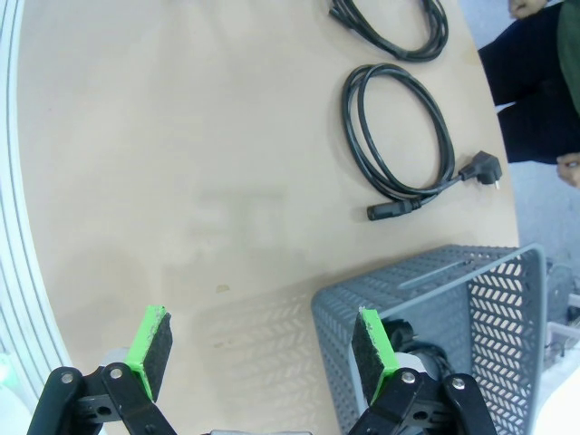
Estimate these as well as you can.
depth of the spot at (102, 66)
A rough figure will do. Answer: 277 millimetres
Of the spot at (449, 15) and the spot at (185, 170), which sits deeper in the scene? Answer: The spot at (449, 15)
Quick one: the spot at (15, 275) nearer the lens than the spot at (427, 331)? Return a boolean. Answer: True
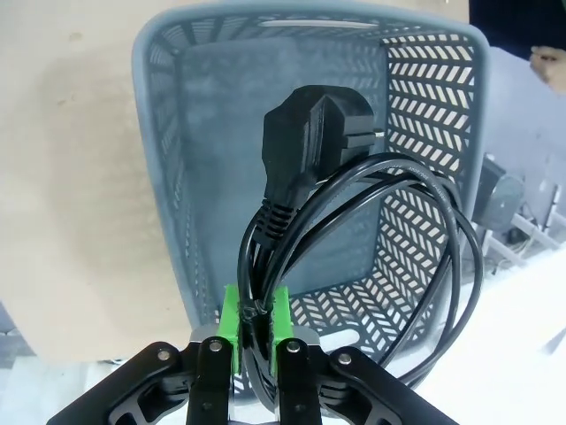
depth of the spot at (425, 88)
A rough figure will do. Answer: 241 millimetres
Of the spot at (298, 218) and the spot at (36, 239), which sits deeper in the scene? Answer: The spot at (36, 239)
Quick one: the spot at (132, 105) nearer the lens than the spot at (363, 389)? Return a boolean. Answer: False
